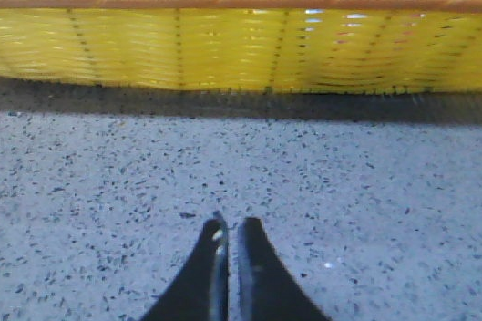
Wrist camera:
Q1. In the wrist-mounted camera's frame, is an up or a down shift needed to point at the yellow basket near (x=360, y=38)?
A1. Up.

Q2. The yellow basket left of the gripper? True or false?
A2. False.

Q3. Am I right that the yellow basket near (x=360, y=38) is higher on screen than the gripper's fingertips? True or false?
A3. True.

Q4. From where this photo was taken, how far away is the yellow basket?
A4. 19.6 cm.

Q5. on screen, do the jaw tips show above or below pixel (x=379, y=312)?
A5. Above.

